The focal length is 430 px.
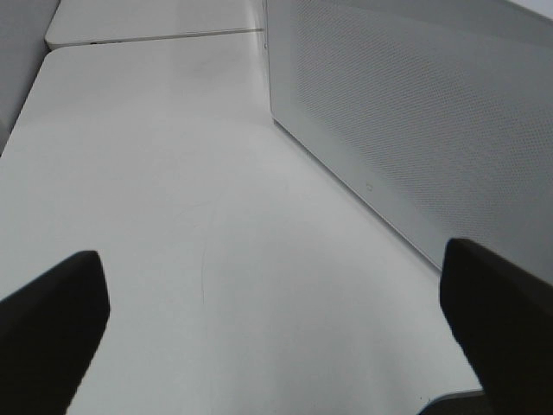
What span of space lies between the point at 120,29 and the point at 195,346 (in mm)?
553

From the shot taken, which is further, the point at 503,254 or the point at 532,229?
the point at 503,254

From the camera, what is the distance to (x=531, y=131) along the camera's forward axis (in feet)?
0.817

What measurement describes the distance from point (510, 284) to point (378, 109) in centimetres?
28.2

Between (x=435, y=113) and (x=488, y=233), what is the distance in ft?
0.317

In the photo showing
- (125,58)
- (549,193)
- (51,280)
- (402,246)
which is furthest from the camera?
(125,58)

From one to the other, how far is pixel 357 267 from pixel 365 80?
0.556 ft

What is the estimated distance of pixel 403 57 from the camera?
12.10 inches

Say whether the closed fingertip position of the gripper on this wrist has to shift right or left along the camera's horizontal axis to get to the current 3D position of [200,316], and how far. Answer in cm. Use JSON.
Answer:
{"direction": "left", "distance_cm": 6.5}

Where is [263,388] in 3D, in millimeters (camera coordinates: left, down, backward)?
(9, 156, -335)

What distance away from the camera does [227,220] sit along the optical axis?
0.443 m

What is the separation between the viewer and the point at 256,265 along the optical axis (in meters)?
0.406

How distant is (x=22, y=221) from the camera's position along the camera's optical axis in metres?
0.454

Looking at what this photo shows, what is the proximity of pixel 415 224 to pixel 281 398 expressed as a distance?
0.188 meters

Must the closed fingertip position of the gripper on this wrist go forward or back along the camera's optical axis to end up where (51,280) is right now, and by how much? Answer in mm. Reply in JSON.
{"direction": "back", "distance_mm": 21}

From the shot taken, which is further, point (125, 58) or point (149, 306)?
point (125, 58)

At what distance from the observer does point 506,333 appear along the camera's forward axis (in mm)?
92

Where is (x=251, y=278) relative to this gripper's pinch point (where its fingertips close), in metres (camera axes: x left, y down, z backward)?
(0.022, 0.052, -0.277)

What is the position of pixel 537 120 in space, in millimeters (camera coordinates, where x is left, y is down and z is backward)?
(-148, -38, -243)

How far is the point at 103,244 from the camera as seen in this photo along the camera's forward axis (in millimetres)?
430

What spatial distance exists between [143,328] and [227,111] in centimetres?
29.7

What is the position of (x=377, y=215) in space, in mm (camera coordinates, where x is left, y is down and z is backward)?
(-105, 28, -439)

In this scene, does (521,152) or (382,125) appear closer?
(521,152)

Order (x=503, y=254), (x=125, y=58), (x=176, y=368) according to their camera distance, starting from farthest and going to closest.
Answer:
(x=125, y=58)
(x=176, y=368)
(x=503, y=254)

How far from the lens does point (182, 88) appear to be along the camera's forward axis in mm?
595

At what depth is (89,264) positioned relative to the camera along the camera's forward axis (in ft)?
0.371

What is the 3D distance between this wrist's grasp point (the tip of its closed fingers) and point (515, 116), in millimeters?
208
